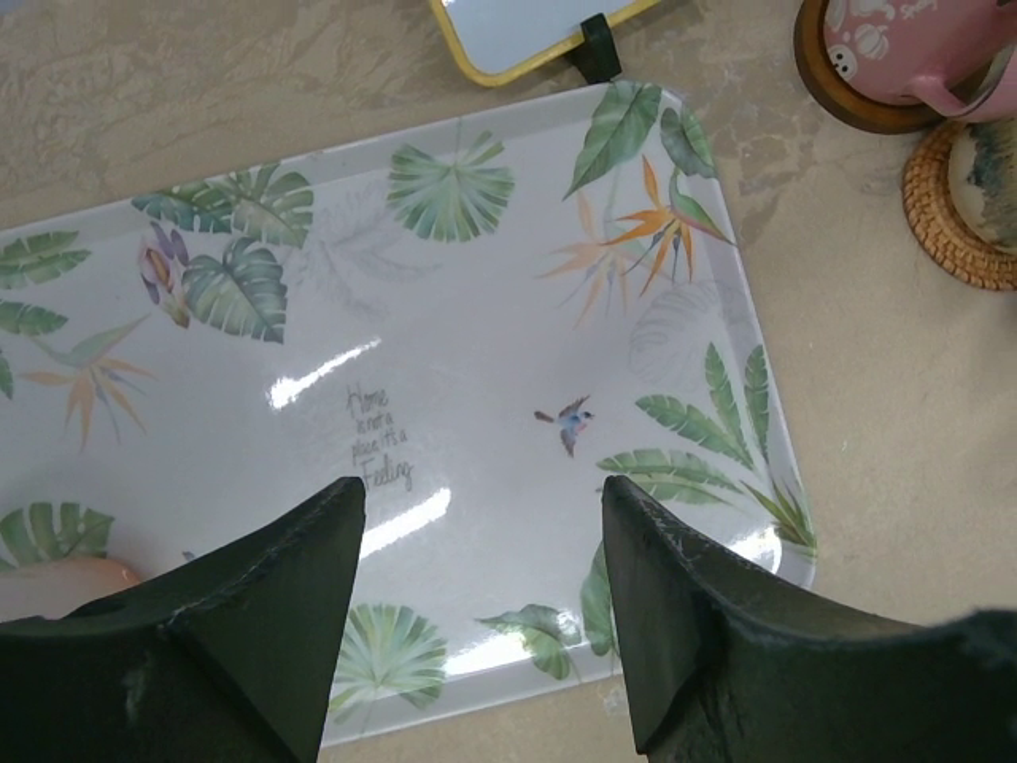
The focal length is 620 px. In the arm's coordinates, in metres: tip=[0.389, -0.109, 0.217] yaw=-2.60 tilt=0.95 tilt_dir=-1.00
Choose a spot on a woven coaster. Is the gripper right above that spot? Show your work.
Woven coaster: at (944, 237)
Where the gripper would land: (510, 474)
Gap right in the image ≈ 0.243 m
Gap up in the image ≈ 0.133 m
Image right, in the arm's axes = (cos(yaw), sin(yaw)) = (cos(-2.60), sin(-2.60)) = (-0.857, -0.516)
Image up, in the arm's axes = (-sin(yaw), cos(yaw)) = (0.516, -0.857)
Move = gap right × image right + gap up × image up = 0.243 × (-0.857, -0.516) + 0.133 × (0.516, -0.857) = (-0.140, -0.239) m
Goal = tip + move = (0.389, -0.109) + (-0.140, -0.239) = (0.249, -0.348) m
Length of the move = √((-0.140)² + (-0.239)²) = 0.277 m
Lined up (within 0.02 m)? 0.277 ≥ 0.02, so no
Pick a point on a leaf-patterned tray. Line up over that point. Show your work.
Leaf-patterned tray: at (482, 313)
Where the gripper would land: (510, 474)
Gap right in the image ≈ -0.016 m
Gap up in the image ≈ 0.088 m
Image right, in the arm's axes = (cos(yaw), sin(yaw)) = (cos(-2.60), sin(-2.60)) = (-0.857, -0.516)
Image up, in the arm's axes = (-sin(yaw), cos(yaw)) = (0.516, -0.857)
Move = gap right × image right + gap up × image up = -0.016 × (-0.857, -0.516) + 0.088 × (0.516, -0.857) = (0.059, -0.067) m
Goal = tip + move = (0.389, -0.109) + (0.059, -0.067) = (0.448, -0.176) m
Length of the move = √(0.059² + (-0.067)²) = 0.089 m
Lined up to begin with (within 0.02 m)? 0.089 ≥ 0.02, so no
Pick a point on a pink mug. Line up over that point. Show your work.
Pink mug: at (901, 51)
Where the gripper would land: (510, 474)
Gap right in the image ≈ 0.194 m
Gap up in the image ≈ 0.208 m
Image right, in the arm's axes = (cos(yaw), sin(yaw)) = (cos(-2.60), sin(-2.60)) = (-0.857, -0.516)
Image up, in the arm's axes = (-sin(yaw), cos(yaw)) = (0.516, -0.857)
Move = gap right × image right + gap up × image up = 0.194 × (-0.857, -0.516) + 0.208 × (0.516, -0.857) = (-0.059, -0.278) m
Goal = tip + move = (0.389, -0.109) + (-0.059, -0.278) = (0.330, -0.387) m
Length of the move = √((-0.059)² + (-0.278)²) = 0.284 m
Lined up to begin with (within 0.02 m)? 0.284 ≥ 0.02, so no
